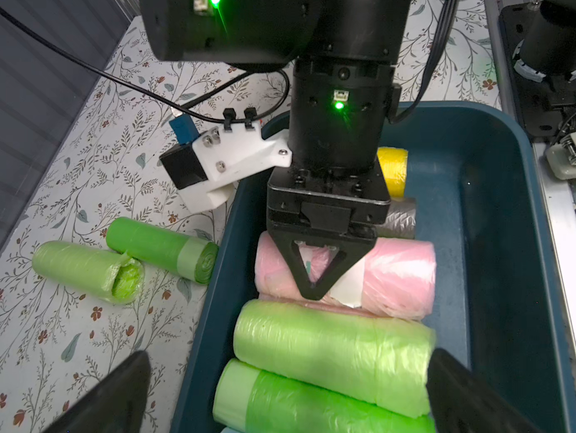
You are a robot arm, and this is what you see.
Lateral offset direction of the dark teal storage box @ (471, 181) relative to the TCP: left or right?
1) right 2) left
1
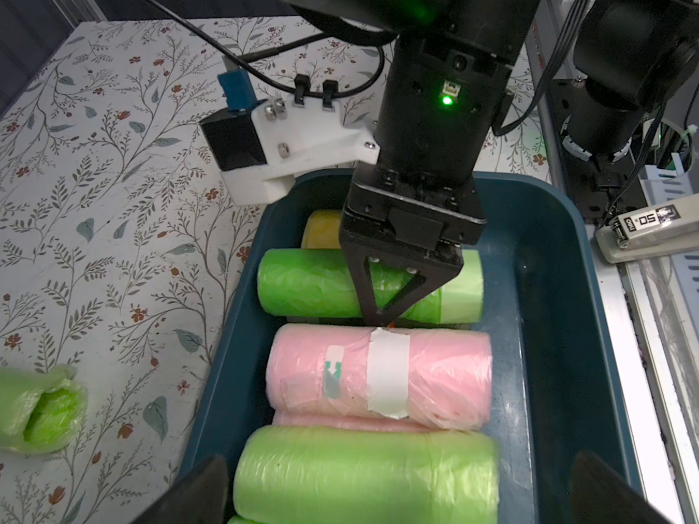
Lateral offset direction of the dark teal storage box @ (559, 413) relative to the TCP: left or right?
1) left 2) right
2
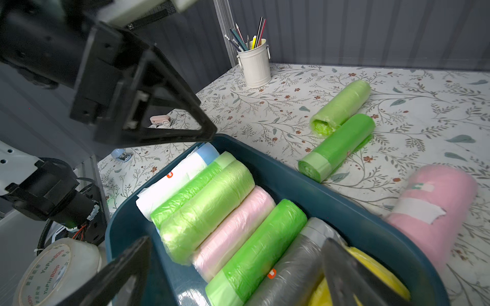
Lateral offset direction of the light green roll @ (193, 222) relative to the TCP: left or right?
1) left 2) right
1
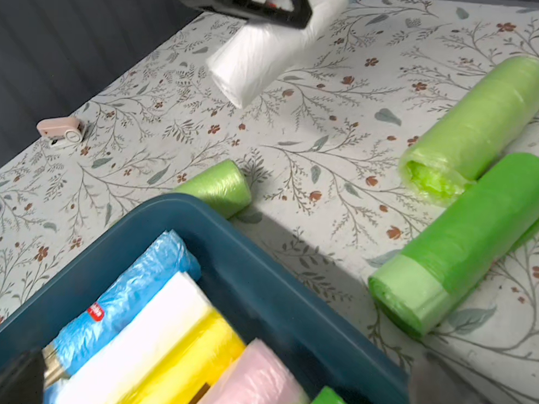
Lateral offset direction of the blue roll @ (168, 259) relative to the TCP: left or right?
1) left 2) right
1
